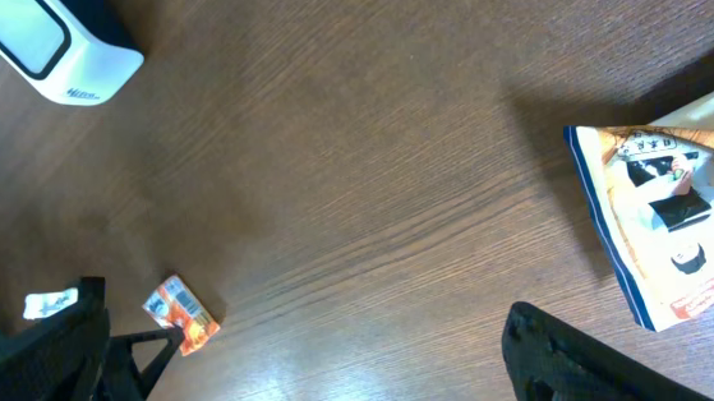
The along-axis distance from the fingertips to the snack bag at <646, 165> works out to 124 mm.
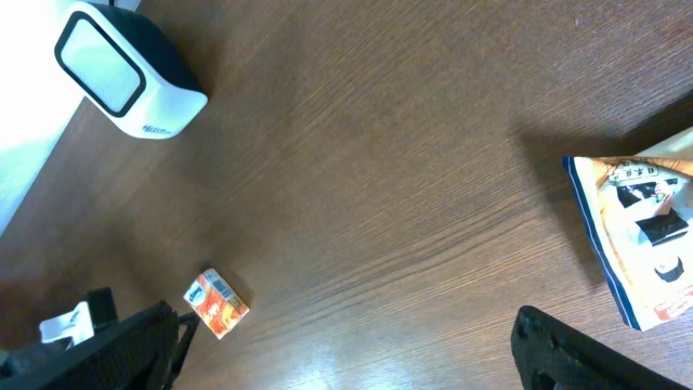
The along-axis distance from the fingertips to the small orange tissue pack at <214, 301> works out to 273 mm.
